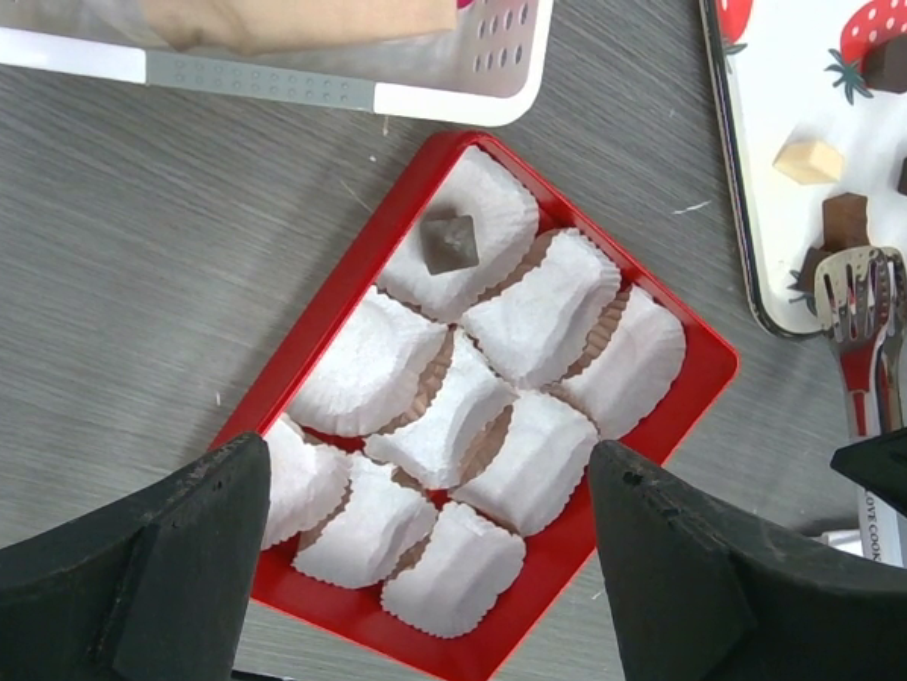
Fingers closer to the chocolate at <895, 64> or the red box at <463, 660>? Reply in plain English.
The fingertips lie closer to one of the red box at <463, 660> and the chocolate at <895, 64>: the red box.
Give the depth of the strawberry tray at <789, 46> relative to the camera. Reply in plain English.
Looking through the camera, the strawberry tray at <789, 46> is about 36.4 centimetres away.
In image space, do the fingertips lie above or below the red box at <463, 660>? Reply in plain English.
In the photo, the fingertips are above the red box at <463, 660>.
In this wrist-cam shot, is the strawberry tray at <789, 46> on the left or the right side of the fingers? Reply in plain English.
To center on the strawberry tray at <789, 46>, the arm must translate right.
